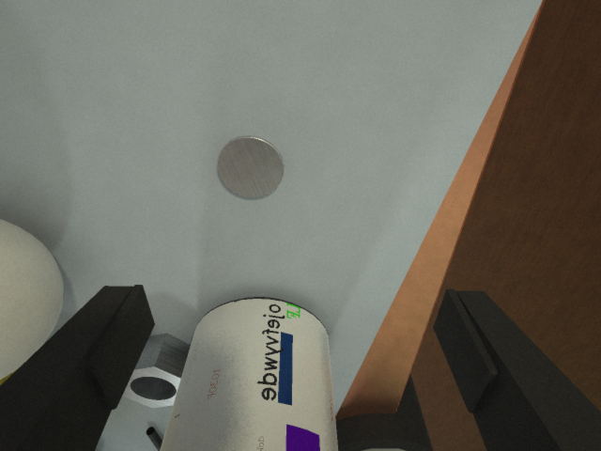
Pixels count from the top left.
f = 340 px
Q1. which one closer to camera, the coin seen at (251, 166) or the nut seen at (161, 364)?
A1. the coin

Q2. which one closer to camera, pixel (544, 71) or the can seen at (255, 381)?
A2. the can seen at (255, 381)

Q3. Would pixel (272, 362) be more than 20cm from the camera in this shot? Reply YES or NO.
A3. NO

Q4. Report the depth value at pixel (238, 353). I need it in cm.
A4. about 14.1cm

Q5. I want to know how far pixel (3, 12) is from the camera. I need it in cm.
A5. about 9.9cm

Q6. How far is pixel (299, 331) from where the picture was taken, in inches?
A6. about 6.2in

